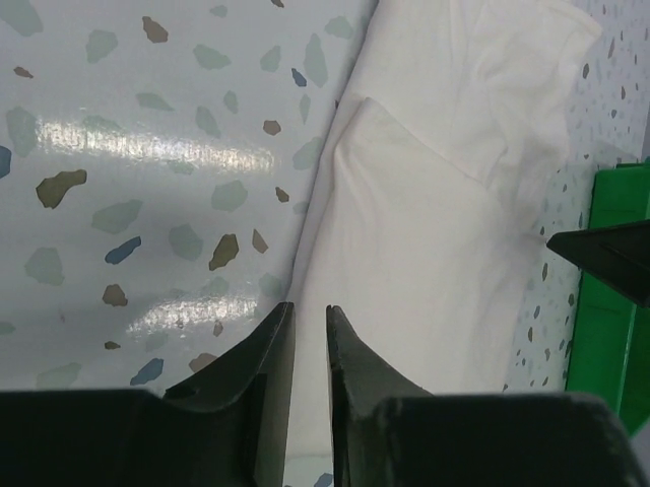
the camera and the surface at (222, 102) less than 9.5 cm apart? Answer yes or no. No
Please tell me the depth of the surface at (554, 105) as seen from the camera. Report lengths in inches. ~16 in
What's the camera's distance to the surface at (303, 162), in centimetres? ~22 cm
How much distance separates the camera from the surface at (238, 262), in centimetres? ~20 cm
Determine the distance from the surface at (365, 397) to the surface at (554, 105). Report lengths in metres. ~0.43 m
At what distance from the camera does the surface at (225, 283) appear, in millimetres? ~199 mm
